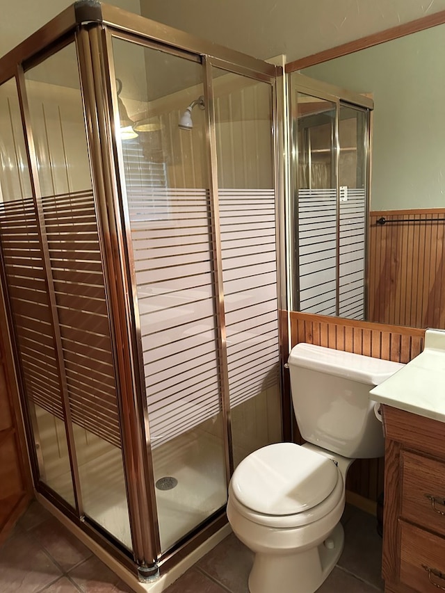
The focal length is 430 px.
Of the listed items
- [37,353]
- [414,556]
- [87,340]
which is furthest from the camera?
[37,353]

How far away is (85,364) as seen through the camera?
169 cm

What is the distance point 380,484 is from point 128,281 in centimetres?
149

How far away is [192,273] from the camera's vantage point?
1.68 meters

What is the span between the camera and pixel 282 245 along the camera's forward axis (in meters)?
2.04

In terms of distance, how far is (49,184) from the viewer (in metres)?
1.65

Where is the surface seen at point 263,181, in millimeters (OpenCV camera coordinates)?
(183, -515, 1935)

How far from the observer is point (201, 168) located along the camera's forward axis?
167 cm

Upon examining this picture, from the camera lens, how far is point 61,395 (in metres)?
1.87

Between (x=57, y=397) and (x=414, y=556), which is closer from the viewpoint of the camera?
(x=414, y=556)

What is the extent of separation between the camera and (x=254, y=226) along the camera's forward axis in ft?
6.24

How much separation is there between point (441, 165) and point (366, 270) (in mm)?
479

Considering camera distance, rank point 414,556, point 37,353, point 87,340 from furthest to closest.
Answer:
point 37,353 > point 87,340 > point 414,556

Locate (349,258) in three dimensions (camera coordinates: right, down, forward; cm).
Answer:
(55, -17, 187)

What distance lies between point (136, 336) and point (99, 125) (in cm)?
69

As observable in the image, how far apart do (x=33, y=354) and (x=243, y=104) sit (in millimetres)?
1455

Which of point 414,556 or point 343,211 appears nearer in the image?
point 414,556

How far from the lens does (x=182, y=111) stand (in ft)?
5.56

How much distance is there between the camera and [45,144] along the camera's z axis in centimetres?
162

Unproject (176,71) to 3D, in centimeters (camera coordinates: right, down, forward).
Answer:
(-17, -85, 163)

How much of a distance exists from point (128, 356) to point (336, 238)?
1.05 meters

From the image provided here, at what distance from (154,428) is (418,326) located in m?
1.09

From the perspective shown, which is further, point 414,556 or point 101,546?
point 101,546
